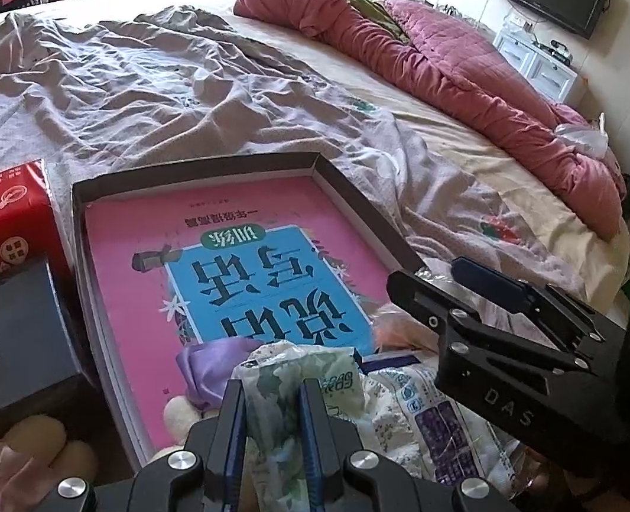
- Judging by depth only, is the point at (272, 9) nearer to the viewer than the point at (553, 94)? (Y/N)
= Y
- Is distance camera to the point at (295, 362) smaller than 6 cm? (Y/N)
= N
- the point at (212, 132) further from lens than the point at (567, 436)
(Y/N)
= Y
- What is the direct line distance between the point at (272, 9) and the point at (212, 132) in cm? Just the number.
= 85.3
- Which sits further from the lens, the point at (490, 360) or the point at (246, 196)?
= point at (246, 196)
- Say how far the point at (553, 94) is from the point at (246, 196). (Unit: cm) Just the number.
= 202.9
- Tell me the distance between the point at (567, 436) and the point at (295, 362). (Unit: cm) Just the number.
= 10.1
